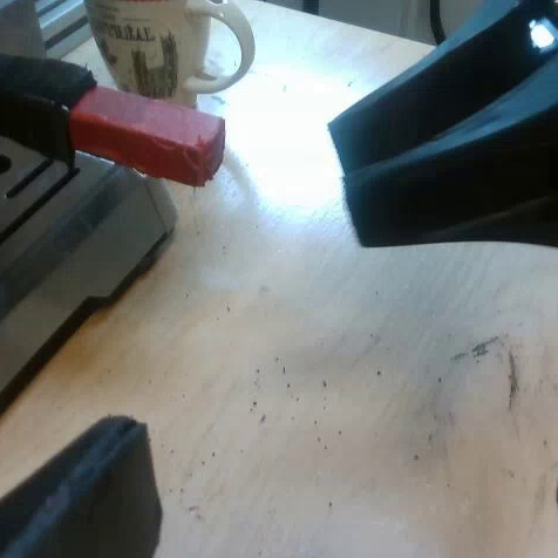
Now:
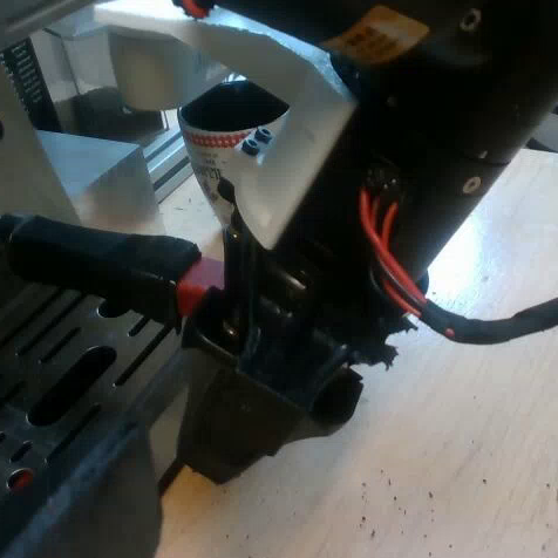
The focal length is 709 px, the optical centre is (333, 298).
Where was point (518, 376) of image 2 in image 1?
[420, 276]
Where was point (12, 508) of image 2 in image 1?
on the gripper
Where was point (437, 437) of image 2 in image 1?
[335, 329]
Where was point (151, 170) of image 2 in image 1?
[44, 25]
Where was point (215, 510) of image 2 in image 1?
[97, 388]
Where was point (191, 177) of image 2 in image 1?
[89, 40]
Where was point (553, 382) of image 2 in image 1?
[453, 284]
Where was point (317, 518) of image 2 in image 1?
[205, 401]
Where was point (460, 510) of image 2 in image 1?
[351, 399]
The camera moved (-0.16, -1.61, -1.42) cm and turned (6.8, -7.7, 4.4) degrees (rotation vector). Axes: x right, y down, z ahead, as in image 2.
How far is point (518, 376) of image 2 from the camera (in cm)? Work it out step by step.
Same point in image 1: (420, 276)
Lens distortion: small
With the camera's turn undone = (420, 276) rotated by (-6.8, 7.7, -4.4) degrees = (521, 350)
Shift in y = 350 - 376 = -26 px
Pixels from centre = 350 - 298 = 52 px
Depth = (focal length * move down - pixels from centre * move ahead) / shift = (709 * (-1.61) - 52 * (-1.42)) / (-26) = (-1141.49 - (-73.84)) / (-26) = -1067.65 / (-26) = 41.1 cm
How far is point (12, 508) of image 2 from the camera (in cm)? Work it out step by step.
Same point in image 1: it moves with the camera, so can't triangulate
Estimated depth ~ 8.9 cm
